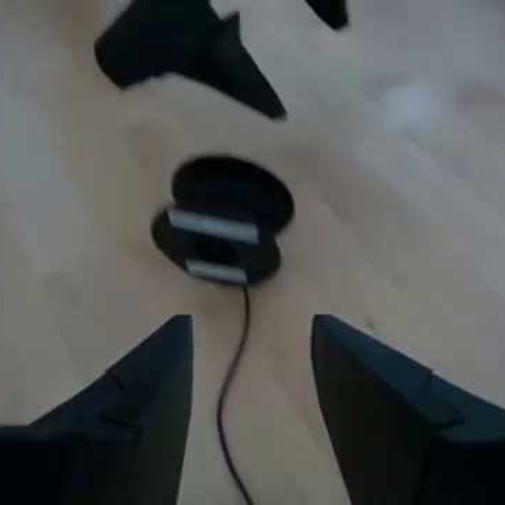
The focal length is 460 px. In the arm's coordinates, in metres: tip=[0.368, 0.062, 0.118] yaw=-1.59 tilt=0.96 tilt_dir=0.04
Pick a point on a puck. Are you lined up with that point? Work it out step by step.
Puck: pixel (223, 223)
Spot straight below the gripper: (254, 447)
Error right in the image ≈ -0.011 m
Error up in the image ≈ 0.097 m
Image right, in the arm's axes = (cos(yaw), sin(yaw)) = (cos(-1.59), sin(-1.59)) = (-0.019, -1.000)
Image up, in the arm's axes = (-sin(yaw), cos(yaw)) = (1.000, -0.019)
Move = error right · image right + error up · image up = -0.011 · (-0.019, -1.000) + 0.097 · (1.000, -0.019) = (0.097, 0.009) m
Target = tip + move = (0.368, 0.062) + (0.097, 0.009) = (0.465, 0.071) m
Length of the move = √(0.097² + 0.009²) = 0.097 m
Lined up (within 0.02 m)? 0.097 ≥ 0.02, so no
